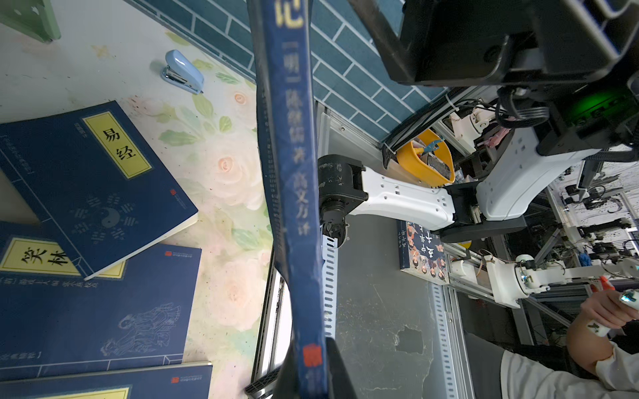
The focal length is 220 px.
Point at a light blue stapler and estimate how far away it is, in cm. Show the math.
Position in the image: (183, 70)
Endpoints: (177, 86), (189, 61)
Size in pixels = √((189 - 177)² + (86 - 61)²) = 28 px
Actual size ≈ 4.5 cm
Distance = focal length × actual size / size in pixels = 220 × 4.5 / 28 = 35.4 cm
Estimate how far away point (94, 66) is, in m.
0.320
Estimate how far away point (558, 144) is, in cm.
22.0
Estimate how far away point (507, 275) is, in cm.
74.6
